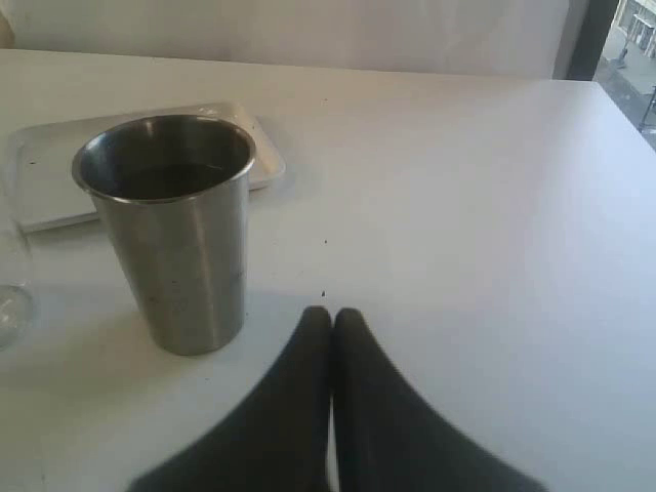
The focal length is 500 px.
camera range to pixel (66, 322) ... 13.0 inches
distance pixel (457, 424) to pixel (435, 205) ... 8.4 inches
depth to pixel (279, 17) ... 26.9 inches
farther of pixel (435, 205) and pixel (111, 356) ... pixel (435, 205)
